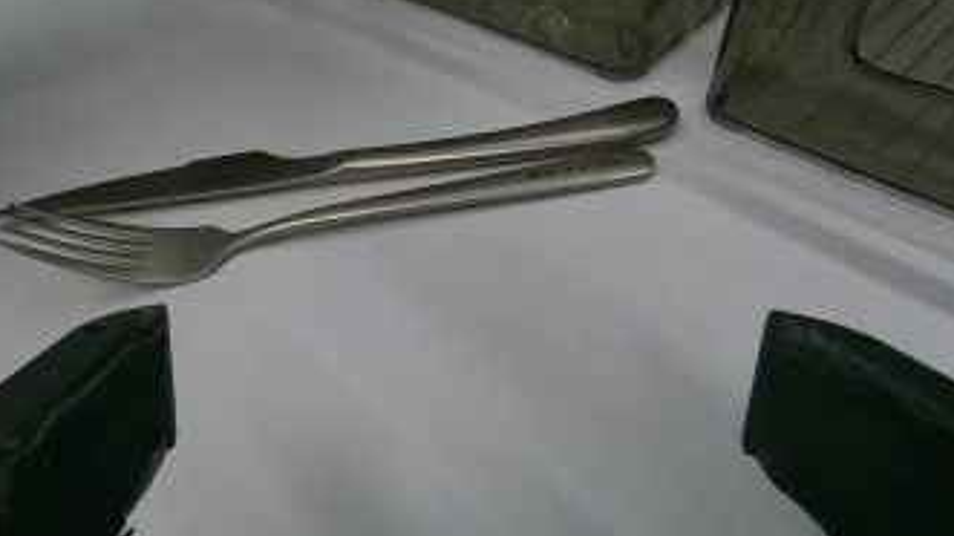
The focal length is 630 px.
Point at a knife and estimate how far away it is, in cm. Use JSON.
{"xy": [635, 122], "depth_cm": 19.6}
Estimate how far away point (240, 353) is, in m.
0.168
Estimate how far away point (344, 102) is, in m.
0.236
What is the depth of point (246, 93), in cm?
25.0
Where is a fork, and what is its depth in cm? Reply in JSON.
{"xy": [136, 255], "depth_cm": 19.7}
